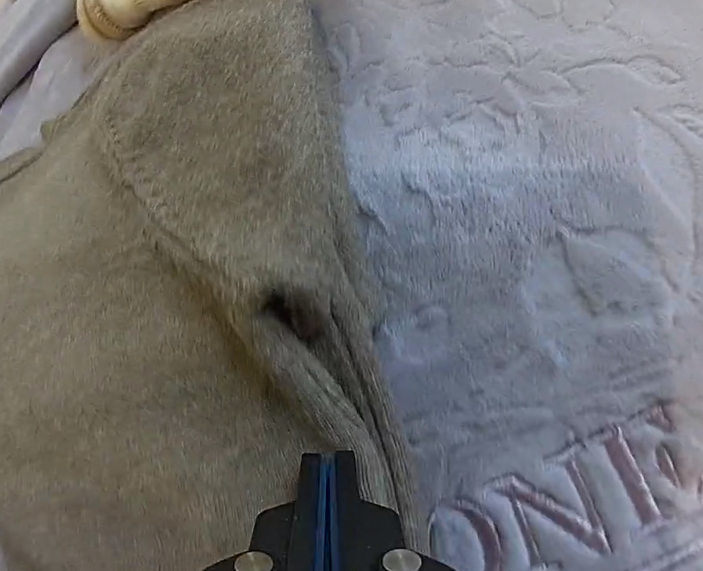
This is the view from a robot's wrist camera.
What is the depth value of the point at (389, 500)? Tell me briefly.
Its depth is about 4.2in.
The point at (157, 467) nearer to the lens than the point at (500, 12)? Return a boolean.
true
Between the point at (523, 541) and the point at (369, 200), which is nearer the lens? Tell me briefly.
I'd say the point at (523, 541).
